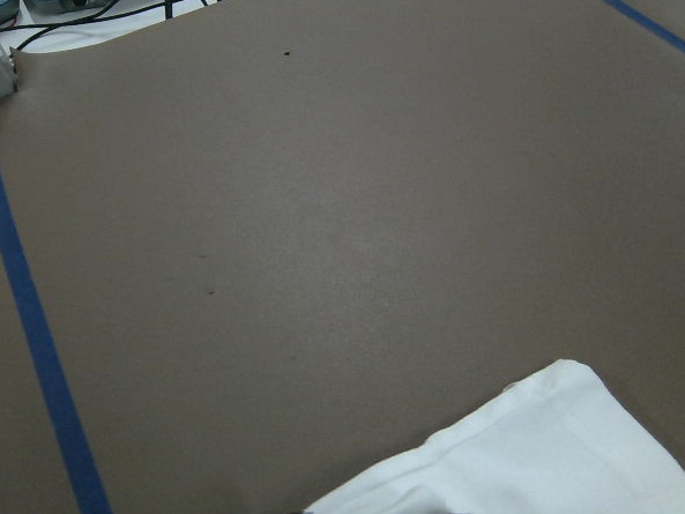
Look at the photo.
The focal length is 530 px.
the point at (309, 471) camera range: 201 mm
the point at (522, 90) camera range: 317 mm
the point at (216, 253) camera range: 257 mm
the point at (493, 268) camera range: 249 mm
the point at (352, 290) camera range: 244 mm
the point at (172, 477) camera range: 200 mm
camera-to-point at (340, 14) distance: 365 mm
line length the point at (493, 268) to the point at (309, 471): 122 mm
